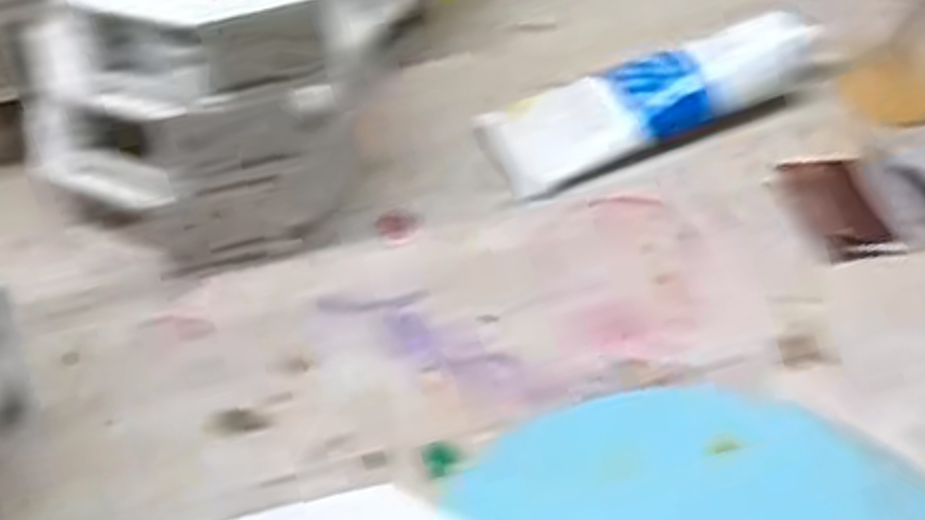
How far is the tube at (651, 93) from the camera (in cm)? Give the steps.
Edges: (495, 163), (824, 33)
Actual size ≈ 14.9 cm
Apparent size = √((824 - 495)² + (163 - 33)²) = 354 px
Focal length ≈ 1360 px
Depth = focal length × actual size / apparent size = 1360 × 14.9 / 354 = 57.2 cm
